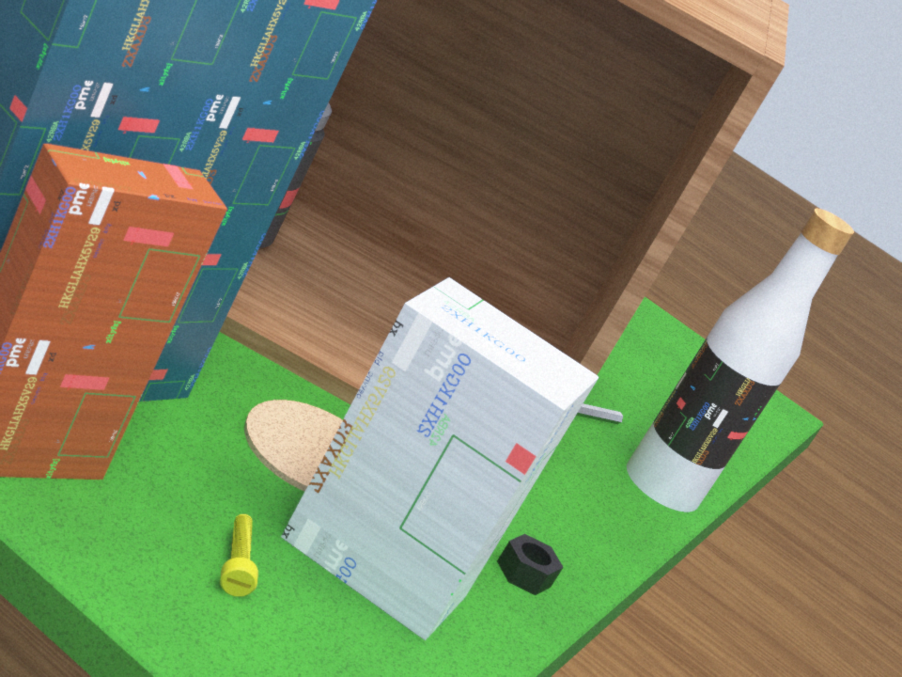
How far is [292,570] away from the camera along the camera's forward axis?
2.849ft

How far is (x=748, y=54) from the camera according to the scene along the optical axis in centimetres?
91.5

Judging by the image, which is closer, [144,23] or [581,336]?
[144,23]

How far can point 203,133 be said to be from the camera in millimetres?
830

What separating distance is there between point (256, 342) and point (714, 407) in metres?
0.32

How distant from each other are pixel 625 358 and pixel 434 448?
1.683 ft

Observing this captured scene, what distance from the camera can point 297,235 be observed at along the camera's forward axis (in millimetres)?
1198

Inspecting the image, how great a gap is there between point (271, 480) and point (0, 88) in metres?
0.29

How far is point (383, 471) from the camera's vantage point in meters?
0.85

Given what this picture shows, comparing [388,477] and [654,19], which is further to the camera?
[654,19]

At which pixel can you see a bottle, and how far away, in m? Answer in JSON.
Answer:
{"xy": [735, 372], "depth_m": 1.089}

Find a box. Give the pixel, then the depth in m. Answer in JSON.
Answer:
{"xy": [91, 302], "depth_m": 0.778}

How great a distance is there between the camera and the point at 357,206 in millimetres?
1222

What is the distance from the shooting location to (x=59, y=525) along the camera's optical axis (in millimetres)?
809

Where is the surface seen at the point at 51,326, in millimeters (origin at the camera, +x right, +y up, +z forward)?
(-194, 6, 775)

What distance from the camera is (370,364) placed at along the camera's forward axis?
1.08 metres

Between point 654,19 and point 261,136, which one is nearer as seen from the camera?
point 261,136

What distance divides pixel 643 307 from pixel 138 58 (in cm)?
75.2

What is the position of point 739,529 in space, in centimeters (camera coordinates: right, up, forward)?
(56.5, -37.4, 312.7)
